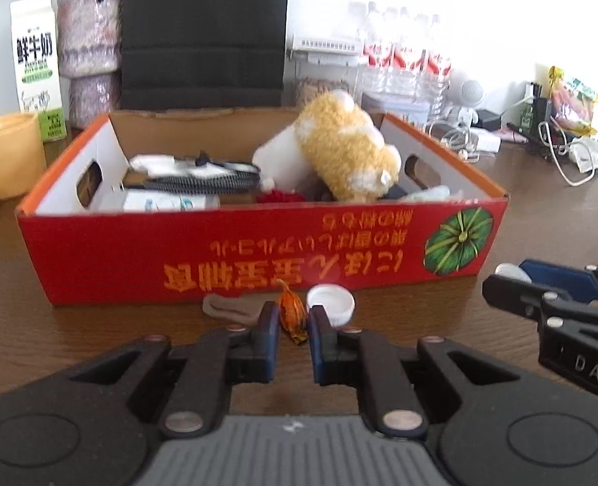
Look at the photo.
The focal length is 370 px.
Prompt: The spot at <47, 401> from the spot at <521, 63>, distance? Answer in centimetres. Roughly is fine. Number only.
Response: 91

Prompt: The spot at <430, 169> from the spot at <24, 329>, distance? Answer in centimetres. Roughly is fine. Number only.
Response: 37

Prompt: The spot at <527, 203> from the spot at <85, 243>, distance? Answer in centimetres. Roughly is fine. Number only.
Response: 48

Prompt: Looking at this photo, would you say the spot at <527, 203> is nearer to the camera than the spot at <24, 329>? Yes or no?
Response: No

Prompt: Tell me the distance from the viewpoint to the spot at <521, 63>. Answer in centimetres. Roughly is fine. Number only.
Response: 65

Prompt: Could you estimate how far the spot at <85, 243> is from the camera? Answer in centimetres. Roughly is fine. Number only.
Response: 19

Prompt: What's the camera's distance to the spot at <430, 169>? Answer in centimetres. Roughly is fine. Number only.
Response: 35

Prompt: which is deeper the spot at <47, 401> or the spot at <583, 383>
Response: spot at <583, 383>

